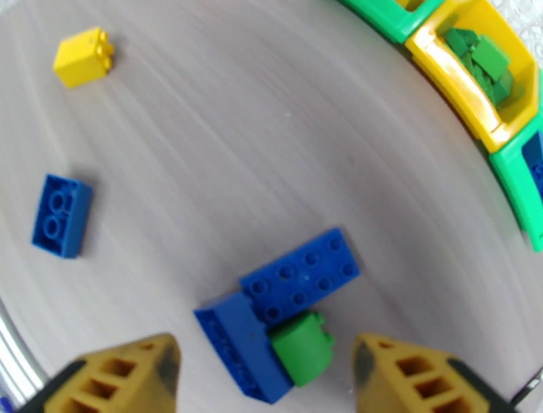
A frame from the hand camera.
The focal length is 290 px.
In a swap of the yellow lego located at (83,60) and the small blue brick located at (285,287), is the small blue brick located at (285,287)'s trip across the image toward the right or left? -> left
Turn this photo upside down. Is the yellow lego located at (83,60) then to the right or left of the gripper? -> right
